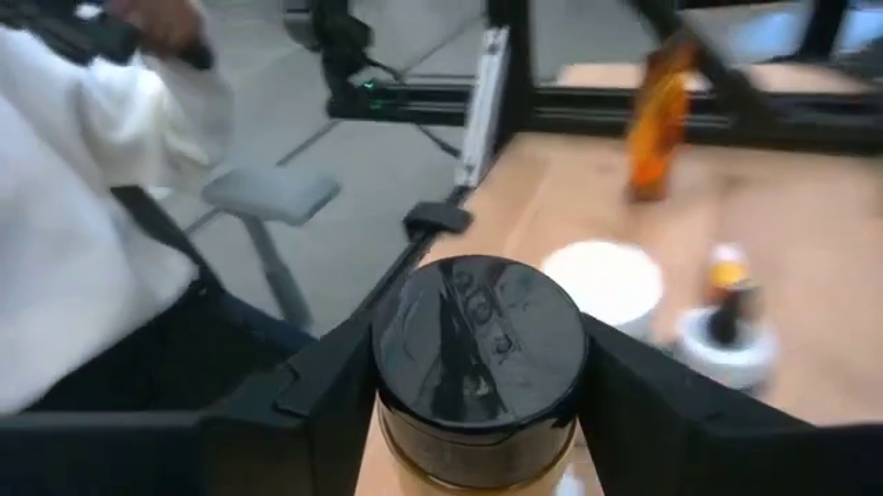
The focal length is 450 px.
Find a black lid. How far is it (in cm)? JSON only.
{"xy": [483, 342], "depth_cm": 8.6}
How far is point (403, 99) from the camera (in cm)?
57.3
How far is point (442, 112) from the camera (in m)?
0.526
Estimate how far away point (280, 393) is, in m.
0.065
